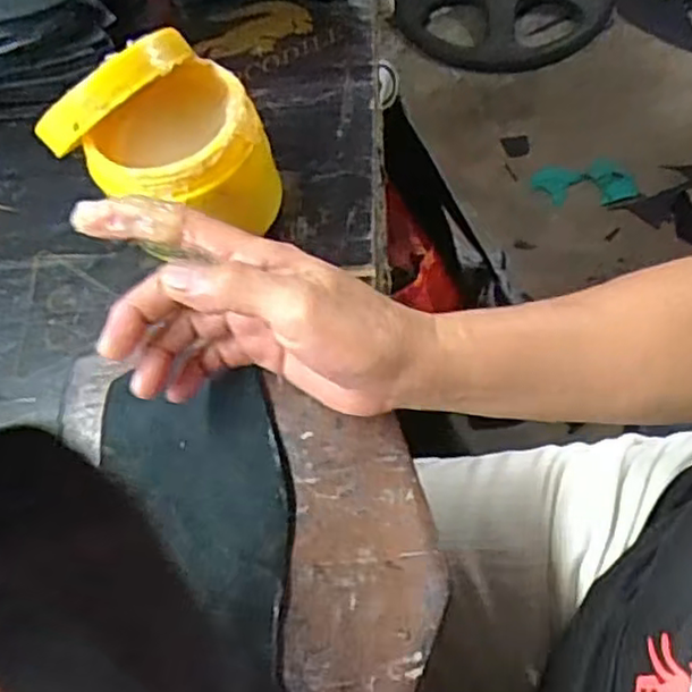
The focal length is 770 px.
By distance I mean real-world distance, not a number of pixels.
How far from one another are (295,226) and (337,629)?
0.806ft

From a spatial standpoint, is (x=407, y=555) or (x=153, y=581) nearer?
(x=153, y=581)

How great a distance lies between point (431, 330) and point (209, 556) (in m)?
0.147

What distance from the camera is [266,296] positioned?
12.53 inches

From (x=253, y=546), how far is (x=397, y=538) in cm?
6.7

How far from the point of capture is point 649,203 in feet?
4.194

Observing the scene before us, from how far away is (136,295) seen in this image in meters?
0.365

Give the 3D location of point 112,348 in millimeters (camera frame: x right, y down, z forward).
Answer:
(-102, 0, 363)

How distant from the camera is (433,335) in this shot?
0.343 meters

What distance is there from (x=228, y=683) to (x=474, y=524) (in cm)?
18.9

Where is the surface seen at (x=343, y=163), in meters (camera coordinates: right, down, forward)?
(0.001, -0.121, 0.505)

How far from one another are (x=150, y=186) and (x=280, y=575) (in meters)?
0.208

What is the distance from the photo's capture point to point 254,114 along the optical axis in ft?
1.418

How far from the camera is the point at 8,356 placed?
0.474 meters

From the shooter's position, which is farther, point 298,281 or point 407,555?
point 407,555

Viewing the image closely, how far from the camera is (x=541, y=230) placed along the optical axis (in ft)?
4.193

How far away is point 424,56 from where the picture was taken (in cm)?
152.5

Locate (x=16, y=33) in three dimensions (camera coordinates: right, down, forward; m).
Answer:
(-0.206, -0.202, 0.514)

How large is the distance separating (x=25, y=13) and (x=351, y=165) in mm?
224

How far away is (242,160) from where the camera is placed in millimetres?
425
